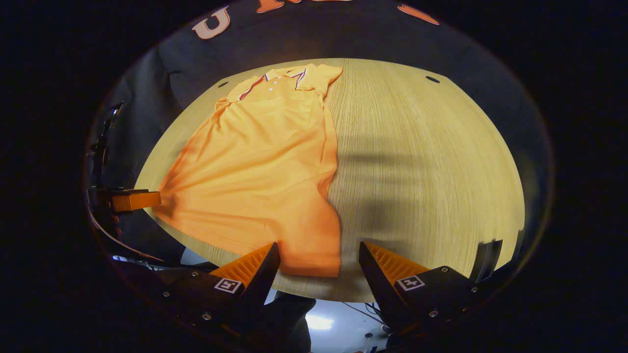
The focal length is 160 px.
Q1. Roughly how much farther back than the spot at pixel <409, 281> is the spot at pixel <247, 182>, in centimeters?
A1. 12.8 cm

Q2. Would you say the spot at pixel <254, 279> is behind the spot at pixel <256, 126>, depth-wise, from the camera's view?
A2. no

Q3. Compute the depth of the spot at pixel <394, 250> in camera coordinates. Give it in centimeters.
A3. 13.1 cm

Q4. What's the range from the camera to the spot at pixel <369, 131>, in centimeters?
A4. 20.9 cm

Q5. So how far away from us is the spot at pixel <250, 84> in this picture, in centimeters?
A5. 35.8 cm

Q6. What distance separates the spot at pixel <394, 250> from the spot at pixel <409, 281>, in centimeters?
A6. 7.6 cm

